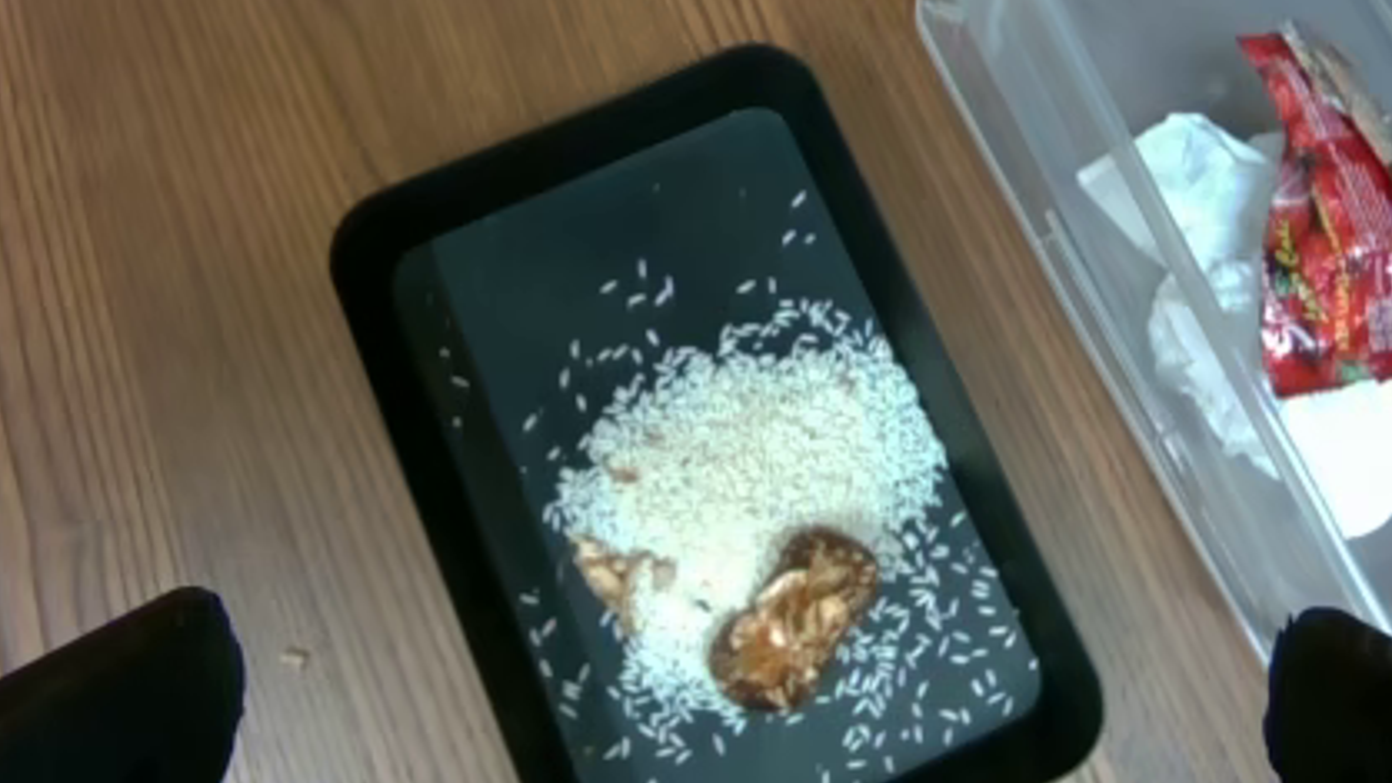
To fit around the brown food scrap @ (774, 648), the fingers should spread 33 millimetres.
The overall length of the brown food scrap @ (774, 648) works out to 69 millimetres.
